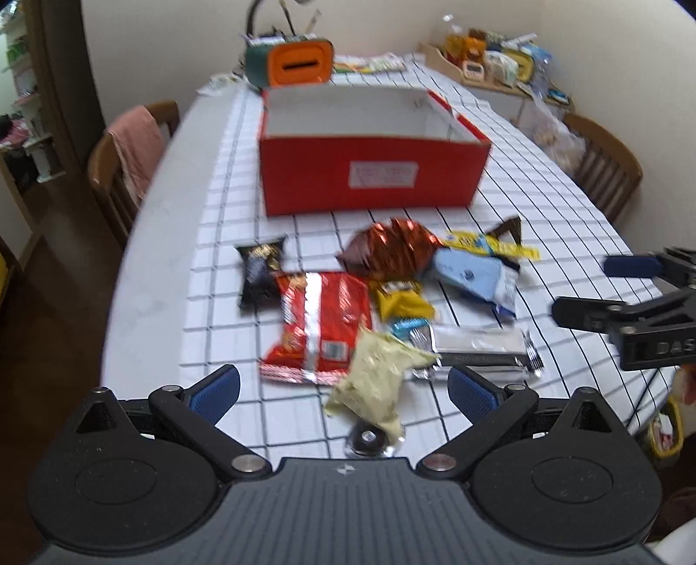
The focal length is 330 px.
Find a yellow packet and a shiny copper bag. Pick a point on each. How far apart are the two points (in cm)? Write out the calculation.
Yellow packet: pixel (397, 299), depth ≈ 28.8 cm
Shiny copper bag: pixel (397, 252), depth ≈ 30.5 cm
Difference in the image plane ≈ 4.4 cm
Depth difference = 30.5 - 28.8 = 1.7 cm
Straight-line distance = √(difference in the image plane² + depth difference²) = √(4.4² + 1.7²) = 4.7 cm
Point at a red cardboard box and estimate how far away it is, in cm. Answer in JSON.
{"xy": [334, 146], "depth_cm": 32.4}
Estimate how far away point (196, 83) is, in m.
0.927
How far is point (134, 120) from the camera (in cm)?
59.7
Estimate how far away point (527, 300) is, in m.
0.332
